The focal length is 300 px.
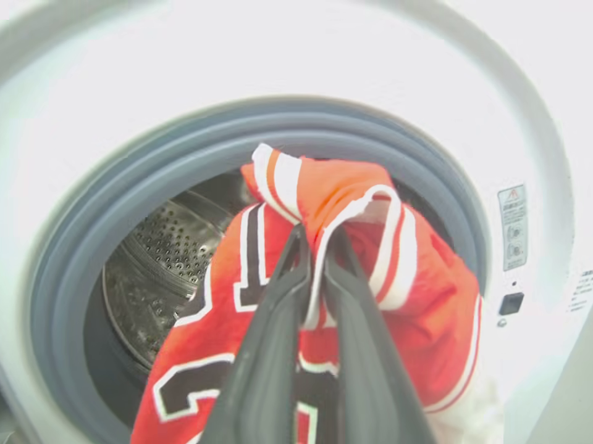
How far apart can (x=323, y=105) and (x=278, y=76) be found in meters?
0.030

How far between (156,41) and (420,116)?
0.151 meters

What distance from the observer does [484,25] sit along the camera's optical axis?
0.512ft

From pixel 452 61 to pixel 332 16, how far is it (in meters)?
0.077

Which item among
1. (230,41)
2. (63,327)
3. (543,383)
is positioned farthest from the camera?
(543,383)

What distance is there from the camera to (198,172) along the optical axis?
0.580 ft

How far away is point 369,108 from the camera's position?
0.177 m

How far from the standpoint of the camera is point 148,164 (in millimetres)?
173

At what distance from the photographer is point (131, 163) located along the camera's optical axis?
17.1cm

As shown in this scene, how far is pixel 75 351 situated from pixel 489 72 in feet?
1.062

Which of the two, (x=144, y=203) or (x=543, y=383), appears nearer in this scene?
(x=144, y=203)

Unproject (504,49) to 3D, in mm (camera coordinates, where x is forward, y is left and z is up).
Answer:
(165, -123, 103)

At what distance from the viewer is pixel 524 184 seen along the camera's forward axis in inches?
8.63

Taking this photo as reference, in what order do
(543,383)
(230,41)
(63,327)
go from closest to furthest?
(230,41)
(63,327)
(543,383)

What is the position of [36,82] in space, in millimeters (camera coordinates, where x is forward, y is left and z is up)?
(146, 121, 66)

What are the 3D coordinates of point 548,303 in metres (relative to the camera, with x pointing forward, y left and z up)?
(0.272, -0.243, -0.080)

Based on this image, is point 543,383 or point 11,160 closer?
point 11,160

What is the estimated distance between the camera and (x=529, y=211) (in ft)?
0.757

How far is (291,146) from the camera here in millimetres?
178

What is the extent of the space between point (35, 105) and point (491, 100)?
0.839 feet

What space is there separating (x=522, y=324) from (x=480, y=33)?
273 mm

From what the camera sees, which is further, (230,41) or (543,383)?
(543,383)

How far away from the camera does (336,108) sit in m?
0.175
